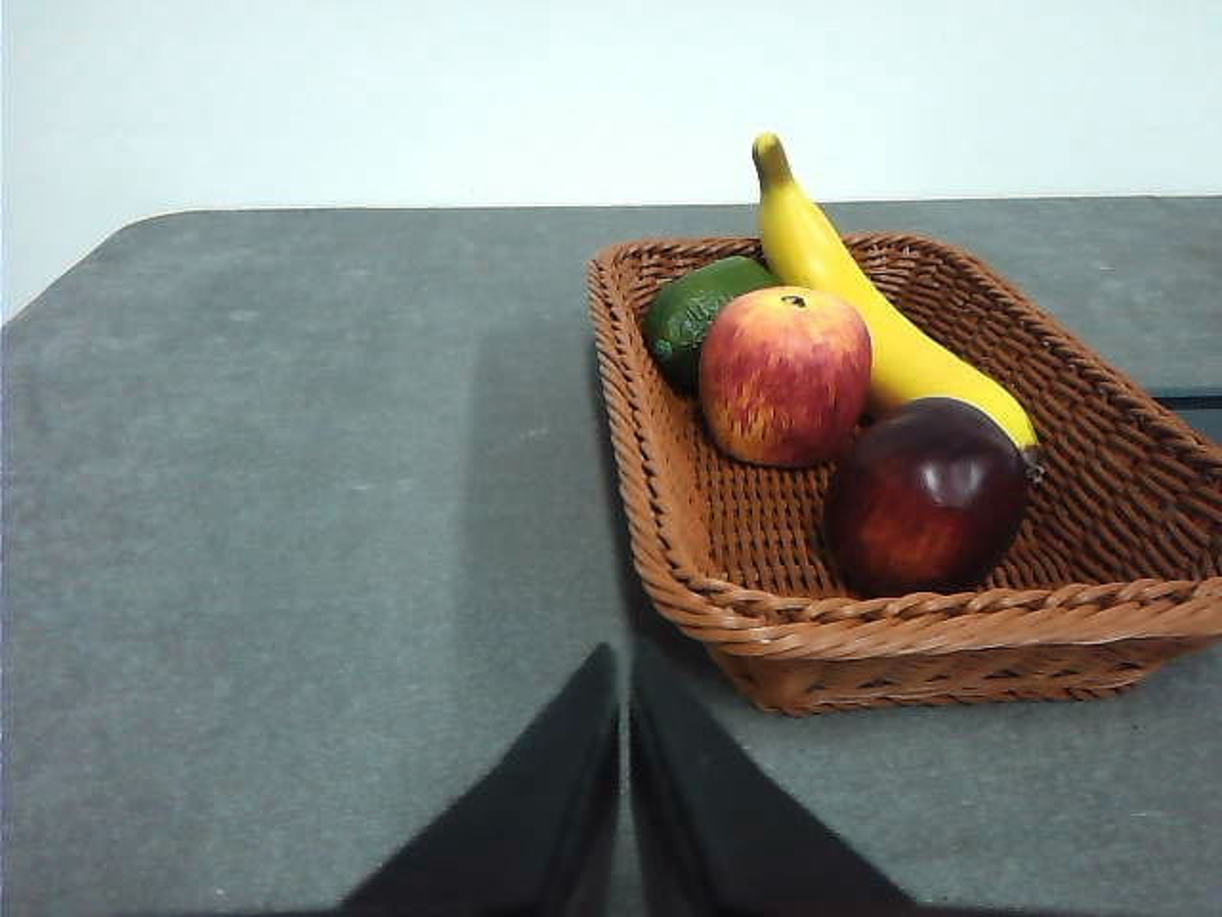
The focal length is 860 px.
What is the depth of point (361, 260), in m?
0.596
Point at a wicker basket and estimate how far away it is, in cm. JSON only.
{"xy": [1104, 587], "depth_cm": 22.6}
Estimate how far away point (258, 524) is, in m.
0.345
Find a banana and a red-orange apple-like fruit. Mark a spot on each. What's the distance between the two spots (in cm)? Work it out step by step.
Banana: pixel (913, 367), depth ≈ 36.1 cm
Red-orange apple-like fruit: pixel (787, 352), depth ≈ 32.8 cm
Difference in the image plane ≈ 5.8 cm
Depth difference = 36.1 − 32.8 = 3.3 cm
Total distance = √(difference in the image plane² + depth difference²) = √(5.8² + 3.3²) = 6.7 cm
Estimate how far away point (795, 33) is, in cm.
66.2
